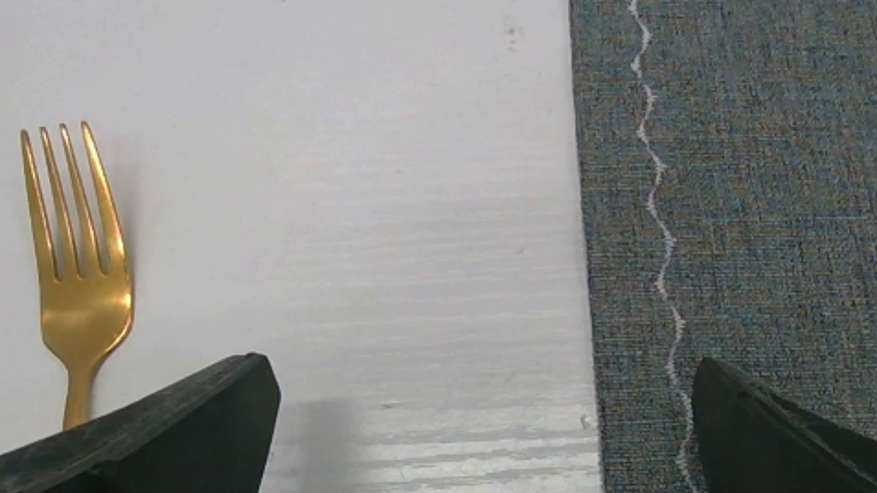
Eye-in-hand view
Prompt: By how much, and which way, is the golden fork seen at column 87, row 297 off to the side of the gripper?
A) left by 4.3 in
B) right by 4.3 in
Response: A)

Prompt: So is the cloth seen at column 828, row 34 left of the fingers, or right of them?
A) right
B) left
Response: A)

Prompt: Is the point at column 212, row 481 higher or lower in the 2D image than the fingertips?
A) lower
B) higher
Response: A)

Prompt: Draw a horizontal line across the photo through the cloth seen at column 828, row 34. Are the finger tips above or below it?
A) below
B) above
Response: A)

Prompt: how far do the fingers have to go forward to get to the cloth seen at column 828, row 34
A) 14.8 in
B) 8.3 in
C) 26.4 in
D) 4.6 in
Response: D)

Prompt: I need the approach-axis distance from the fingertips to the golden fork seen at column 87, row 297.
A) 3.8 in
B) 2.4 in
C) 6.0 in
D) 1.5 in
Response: D)

